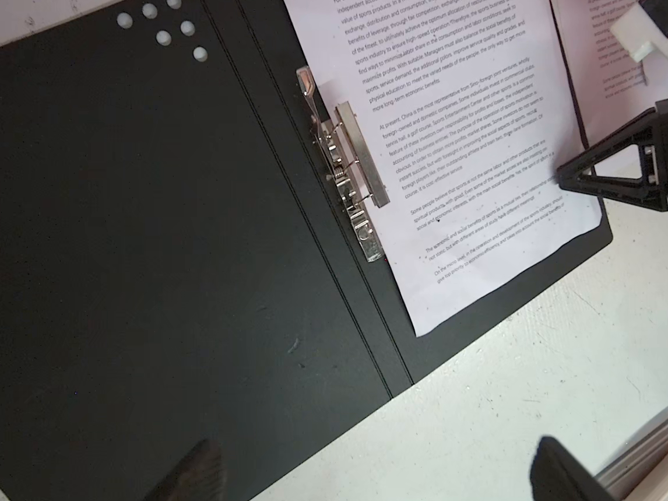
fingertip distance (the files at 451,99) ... 0.269 meters
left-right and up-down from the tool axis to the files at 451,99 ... right by 0.067 meters, then up by 0.045 meters
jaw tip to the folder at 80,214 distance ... 0.231 meters
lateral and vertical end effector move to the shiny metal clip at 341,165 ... left by 0.016 meters, then up by 0.010 meters
